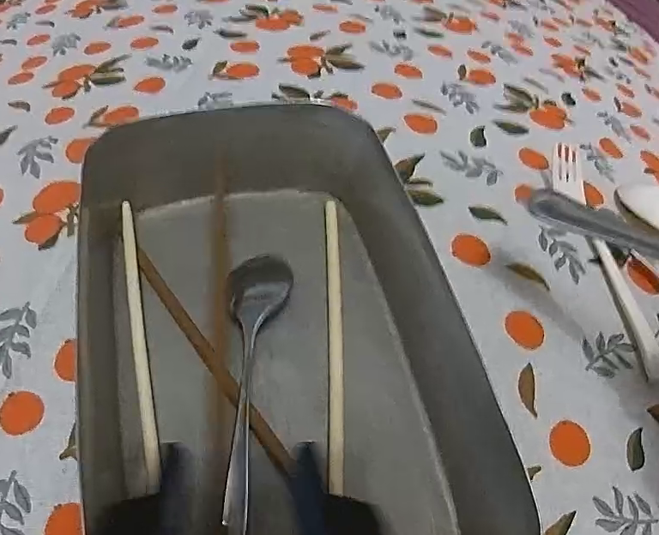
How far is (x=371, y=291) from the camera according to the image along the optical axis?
23.4cm

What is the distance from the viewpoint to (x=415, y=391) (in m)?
0.21

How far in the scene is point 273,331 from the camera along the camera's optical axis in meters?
0.21

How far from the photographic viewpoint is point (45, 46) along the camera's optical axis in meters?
0.36

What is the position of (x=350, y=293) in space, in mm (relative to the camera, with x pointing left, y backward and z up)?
(-9, -232, -11)

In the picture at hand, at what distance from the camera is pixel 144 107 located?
30.6 centimetres

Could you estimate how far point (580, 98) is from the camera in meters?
0.39

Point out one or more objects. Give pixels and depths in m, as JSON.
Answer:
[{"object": "metal tray", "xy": [448, 345], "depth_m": 0.179}, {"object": "metal spoon", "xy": [250, 324], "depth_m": 0.213}]

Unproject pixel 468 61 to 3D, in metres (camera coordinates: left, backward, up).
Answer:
(-0.116, -0.395, 0.167)

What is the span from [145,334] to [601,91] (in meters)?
0.43

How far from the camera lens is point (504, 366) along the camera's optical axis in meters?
0.22

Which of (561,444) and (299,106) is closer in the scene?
(561,444)

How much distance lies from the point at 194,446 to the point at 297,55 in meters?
0.29

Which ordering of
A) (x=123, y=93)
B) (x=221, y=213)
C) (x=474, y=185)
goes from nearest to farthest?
(x=221, y=213)
(x=474, y=185)
(x=123, y=93)

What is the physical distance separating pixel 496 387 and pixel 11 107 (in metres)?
0.34

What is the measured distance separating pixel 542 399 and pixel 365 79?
24.0 centimetres

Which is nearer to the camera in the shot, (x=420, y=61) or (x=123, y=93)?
(x=123, y=93)

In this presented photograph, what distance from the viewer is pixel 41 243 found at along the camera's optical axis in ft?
0.76
